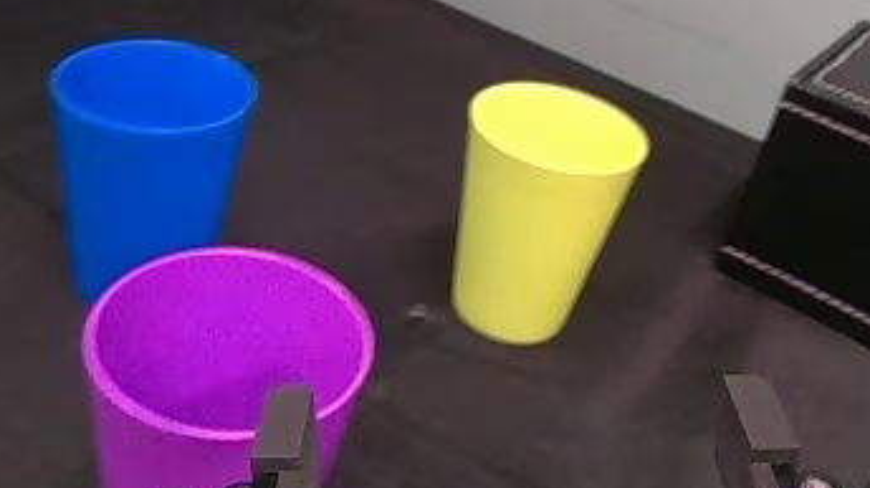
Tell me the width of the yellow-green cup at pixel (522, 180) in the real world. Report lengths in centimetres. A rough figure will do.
5 cm.
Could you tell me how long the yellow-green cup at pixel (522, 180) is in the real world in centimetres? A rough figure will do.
9 cm.
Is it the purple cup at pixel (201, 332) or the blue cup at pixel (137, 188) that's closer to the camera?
The purple cup.
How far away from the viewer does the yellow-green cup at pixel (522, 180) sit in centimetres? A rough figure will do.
33 cm.
